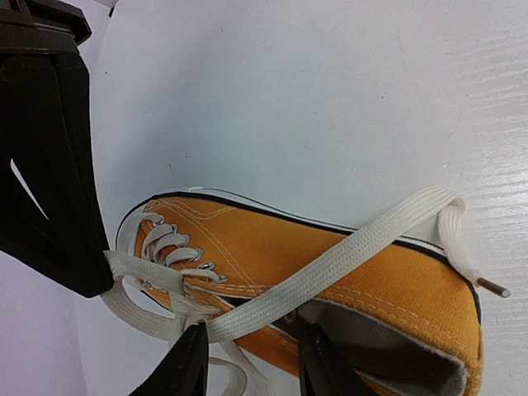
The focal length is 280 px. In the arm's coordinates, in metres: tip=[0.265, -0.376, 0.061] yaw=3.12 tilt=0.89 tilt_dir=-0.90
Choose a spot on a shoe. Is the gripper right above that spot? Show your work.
Shoe: at (394, 303)
Spot straight below the gripper: (257, 335)
Offset right in the picture ≈ 0.046 m
Offset up in the picture ≈ 0.013 m
Picture right, in the arm's axes = (cos(yaw), sin(yaw)) = (cos(3.12), sin(3.12)) = (-1.000, 0.022)
Picture up, in the arm's axes = (-sin(yaw), cos(yaw)) = (-0.022, -1.000)
Move = offset right · picture right + offset up · picture up = 0.046 · (-1.000, 0.022) + 0.013 · (-0.022, -1.000) = (-0.046, -0.012) m
Goal = tip + move = (0.265, -0.376) + (-0.046, -0.012) = (0.219, -0.388) m
Length of the move = √((-0.046)² + (-0.012)²) = 0.048 m
Lined up (within 0.02 m)? 0.048 ≥ 0.02, so no
